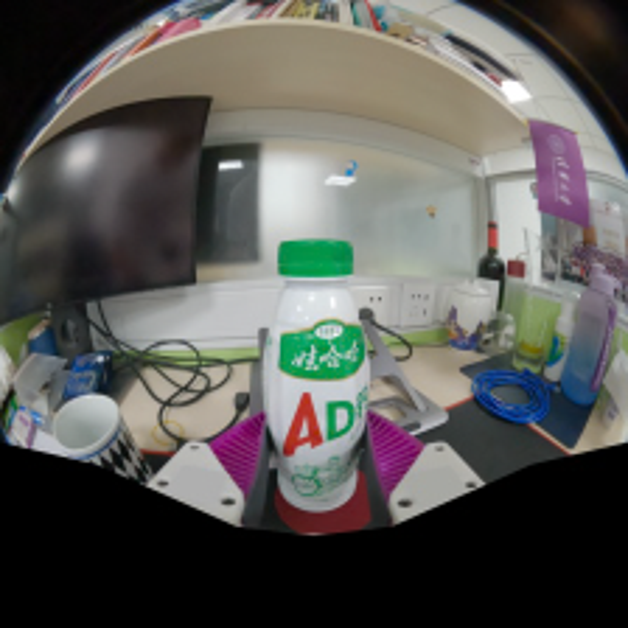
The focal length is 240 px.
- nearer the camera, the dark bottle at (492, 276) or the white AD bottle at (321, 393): the white AD bottle
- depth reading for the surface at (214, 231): 0.383 m
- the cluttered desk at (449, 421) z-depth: 0.247 m
